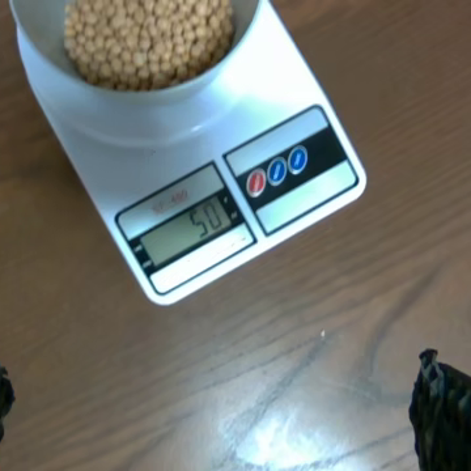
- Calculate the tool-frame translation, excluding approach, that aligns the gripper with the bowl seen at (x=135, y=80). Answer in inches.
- left by 1.6 inches, up by 1.9 inches
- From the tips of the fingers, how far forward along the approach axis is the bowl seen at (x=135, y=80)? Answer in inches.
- 6.4 inches
